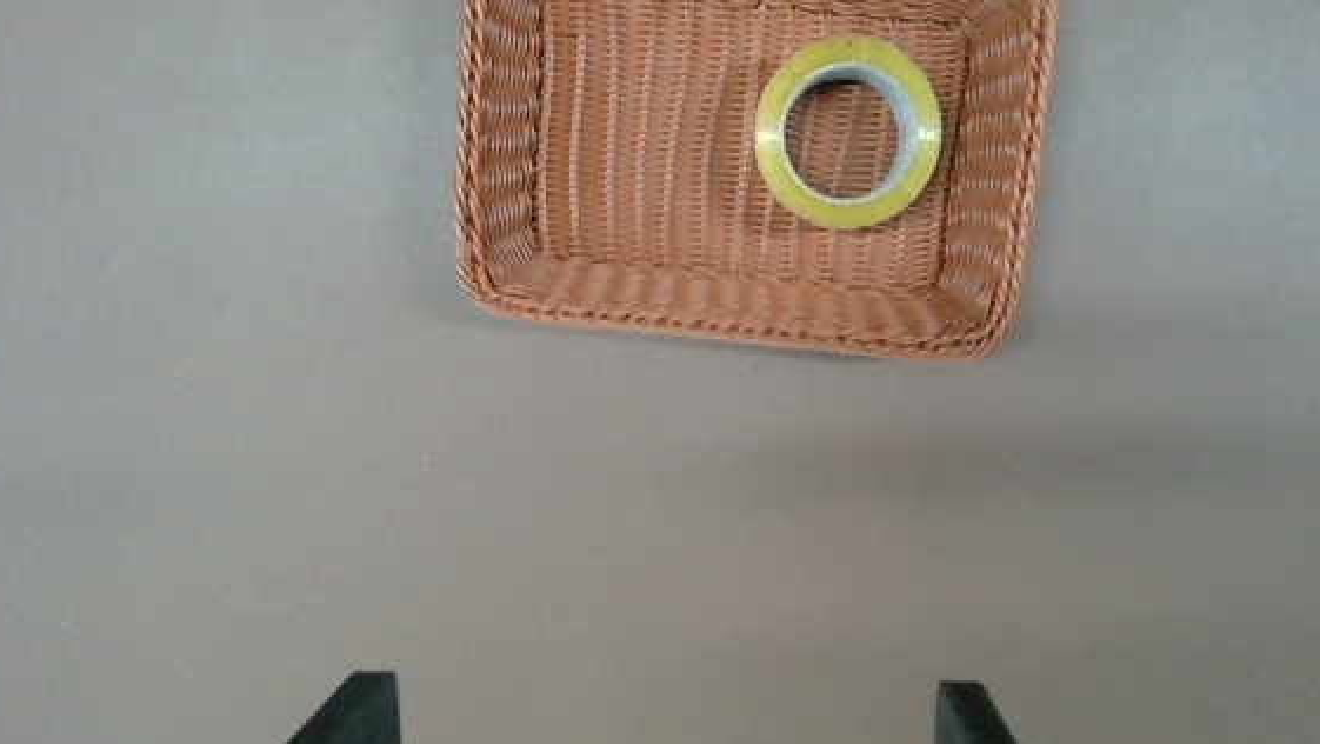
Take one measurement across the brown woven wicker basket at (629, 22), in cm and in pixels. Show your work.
Physical size ≈ 34.1 cm
Edges: (461, 96), (1037, 156)
Size in the image = √((1037 - 461)² + (156 - 96)²) = 579 px
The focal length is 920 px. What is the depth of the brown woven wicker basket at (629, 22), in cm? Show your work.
Distance = focal length × physical size / size in the image = 920 × 34.1 / 579 = 54.2 cm
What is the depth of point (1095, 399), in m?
0.630
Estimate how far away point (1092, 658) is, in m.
0.664
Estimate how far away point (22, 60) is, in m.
0.578
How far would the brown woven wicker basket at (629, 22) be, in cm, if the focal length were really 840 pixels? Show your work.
Distance = focal length × physical size / size in the image = 840 × 34.1 / 579 = 49.5 cm
